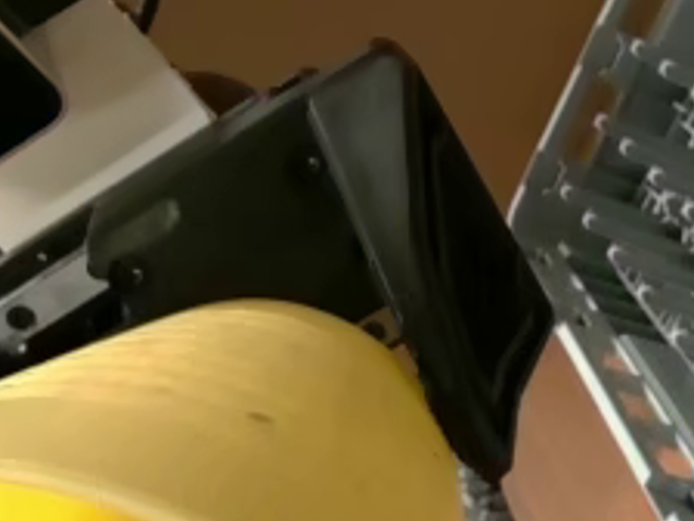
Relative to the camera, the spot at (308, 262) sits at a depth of 19.8 cm.
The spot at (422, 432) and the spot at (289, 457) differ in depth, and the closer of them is the spot at (289, 457).
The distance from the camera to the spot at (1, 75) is 18.7 cm.
